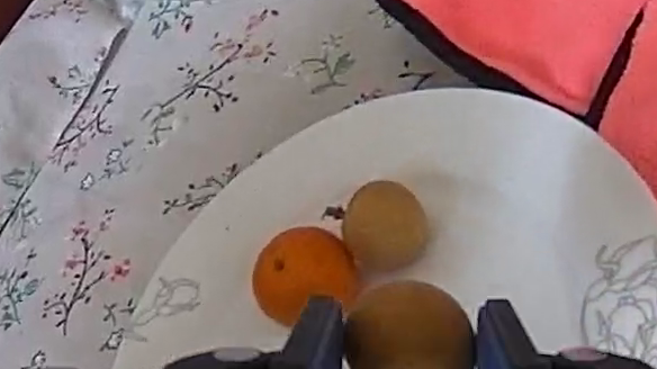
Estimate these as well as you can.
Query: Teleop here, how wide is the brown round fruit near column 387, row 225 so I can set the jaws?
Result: approximately 0.026 metres
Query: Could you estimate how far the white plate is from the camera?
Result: approximately 0.246 metres
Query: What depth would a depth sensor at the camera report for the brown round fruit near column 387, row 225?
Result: approximately 0.255 metres
